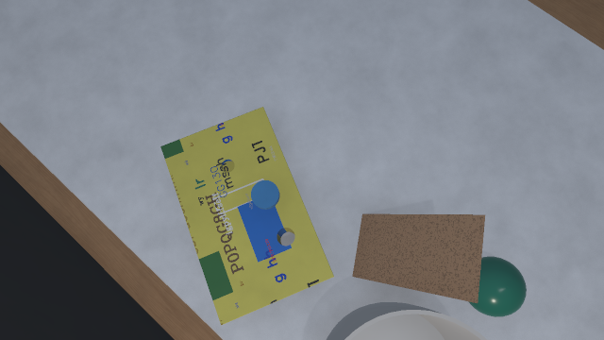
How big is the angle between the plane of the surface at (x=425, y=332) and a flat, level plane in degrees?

0

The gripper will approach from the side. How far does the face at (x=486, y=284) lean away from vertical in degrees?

54

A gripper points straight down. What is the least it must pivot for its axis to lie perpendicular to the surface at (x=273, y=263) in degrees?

0

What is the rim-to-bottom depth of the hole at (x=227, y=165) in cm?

0.7

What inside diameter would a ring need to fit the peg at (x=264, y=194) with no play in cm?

3.2

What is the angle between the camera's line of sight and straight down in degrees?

14

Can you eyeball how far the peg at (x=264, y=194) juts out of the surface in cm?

1.1

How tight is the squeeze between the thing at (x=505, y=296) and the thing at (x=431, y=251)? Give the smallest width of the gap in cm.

2.7

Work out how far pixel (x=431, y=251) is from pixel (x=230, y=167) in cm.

24.4

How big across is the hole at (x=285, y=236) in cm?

2.0

